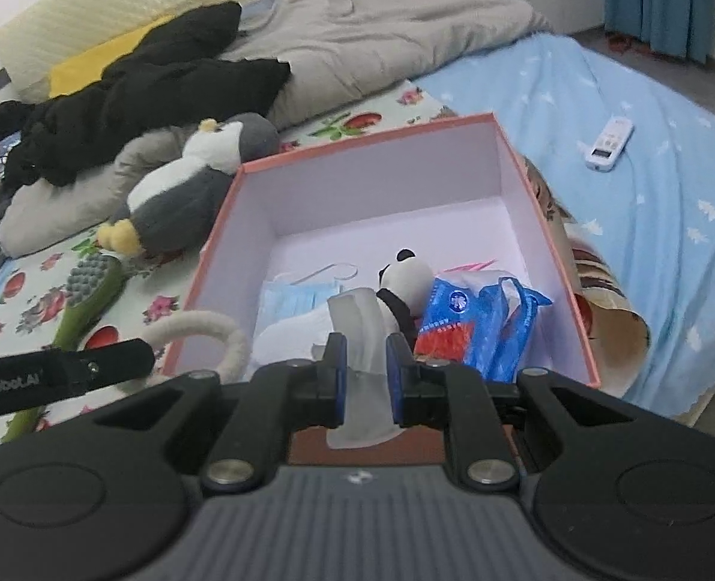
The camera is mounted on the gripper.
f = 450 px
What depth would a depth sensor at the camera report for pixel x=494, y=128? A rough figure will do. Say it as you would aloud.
Four hundred forty-six millimetres.
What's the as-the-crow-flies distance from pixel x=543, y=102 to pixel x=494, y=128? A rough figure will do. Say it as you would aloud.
Two hundred seventy-one millimetres.
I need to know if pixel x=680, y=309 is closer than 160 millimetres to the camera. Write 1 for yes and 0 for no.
0
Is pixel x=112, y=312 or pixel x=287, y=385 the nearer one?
Pixel x=287, y=385.
